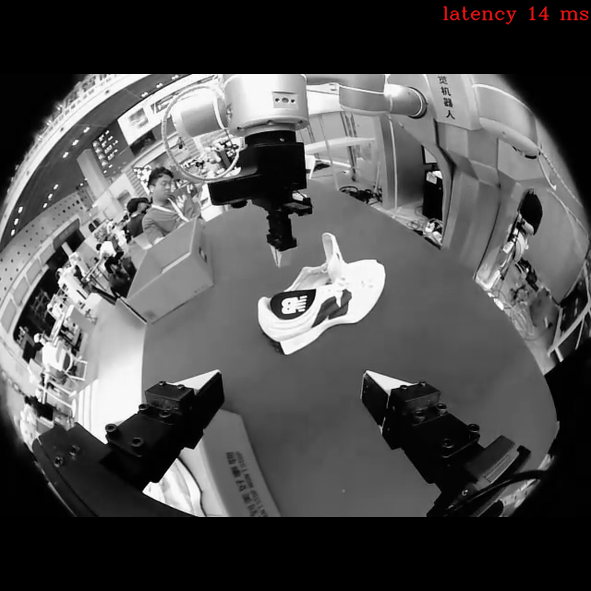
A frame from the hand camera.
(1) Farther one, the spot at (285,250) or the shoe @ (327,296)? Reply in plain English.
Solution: I'd go with the shoe @ (327,296).
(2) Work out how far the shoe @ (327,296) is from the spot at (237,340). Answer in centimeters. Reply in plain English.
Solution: Looks like 23.9 centimetres.
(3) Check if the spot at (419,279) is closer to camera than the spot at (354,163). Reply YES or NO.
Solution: YES
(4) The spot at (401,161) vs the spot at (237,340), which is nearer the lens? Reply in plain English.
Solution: It looks like the spot at (237,340) is nearer.
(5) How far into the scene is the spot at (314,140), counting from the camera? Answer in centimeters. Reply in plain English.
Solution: Looks like 380.4 centimetres.
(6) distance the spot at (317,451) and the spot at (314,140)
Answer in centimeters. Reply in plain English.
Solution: ~566.1 centimetres
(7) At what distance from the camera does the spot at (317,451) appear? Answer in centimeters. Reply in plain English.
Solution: I'd say 25.4 centimetres.
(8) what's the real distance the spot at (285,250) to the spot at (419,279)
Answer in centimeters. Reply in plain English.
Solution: The distance is about 35.0 centimetres.
